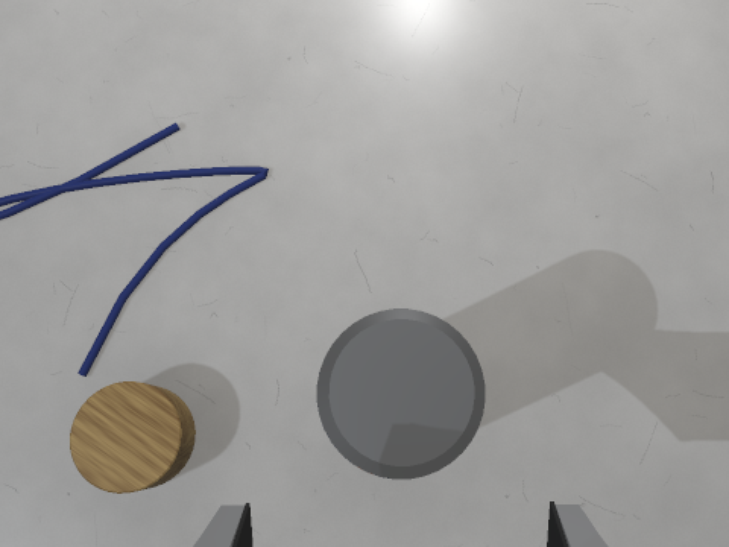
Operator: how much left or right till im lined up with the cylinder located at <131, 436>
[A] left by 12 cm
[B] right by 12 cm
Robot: [A] left by 12 cm
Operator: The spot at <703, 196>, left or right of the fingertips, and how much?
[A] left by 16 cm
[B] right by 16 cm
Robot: [B] right by 16 cm
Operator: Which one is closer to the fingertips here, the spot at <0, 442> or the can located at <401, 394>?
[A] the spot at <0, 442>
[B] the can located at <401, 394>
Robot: [B] the can located at <401, 394>
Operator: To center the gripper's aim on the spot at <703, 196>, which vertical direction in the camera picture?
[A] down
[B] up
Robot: [B] up
